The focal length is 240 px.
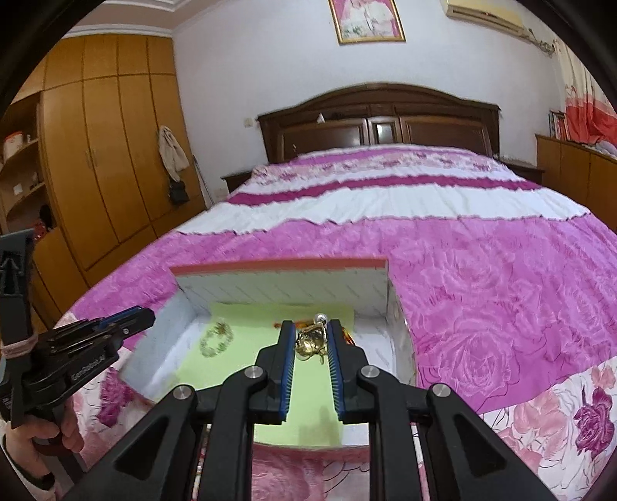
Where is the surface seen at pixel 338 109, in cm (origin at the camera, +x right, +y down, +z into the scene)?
(22.6, -124.9, 155.2)

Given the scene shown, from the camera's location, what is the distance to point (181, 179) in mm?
1957

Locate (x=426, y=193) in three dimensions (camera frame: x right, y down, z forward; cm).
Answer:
(33.9, -21.6, 60.2)

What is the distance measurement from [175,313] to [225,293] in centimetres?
8.2

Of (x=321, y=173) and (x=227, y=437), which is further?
(x=321, y=173)

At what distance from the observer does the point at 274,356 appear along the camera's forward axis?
85 mm

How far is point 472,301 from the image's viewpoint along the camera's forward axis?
8.96 inches

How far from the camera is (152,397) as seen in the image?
196 millimetres

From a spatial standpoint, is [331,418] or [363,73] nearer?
[331,418]

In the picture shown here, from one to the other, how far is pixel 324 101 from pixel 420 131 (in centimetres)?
78.5

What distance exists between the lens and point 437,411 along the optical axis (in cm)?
5.2

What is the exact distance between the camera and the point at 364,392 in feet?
0.226

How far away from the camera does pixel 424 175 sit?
785 mm

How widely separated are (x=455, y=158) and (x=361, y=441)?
1434 millimetres

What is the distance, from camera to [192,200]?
7.063 ft

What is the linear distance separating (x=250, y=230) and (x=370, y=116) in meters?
1.568

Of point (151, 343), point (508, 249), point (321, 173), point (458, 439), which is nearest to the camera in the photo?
point (458, 439)

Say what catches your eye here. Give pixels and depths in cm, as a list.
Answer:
- box (285, 281): 24.8 cm
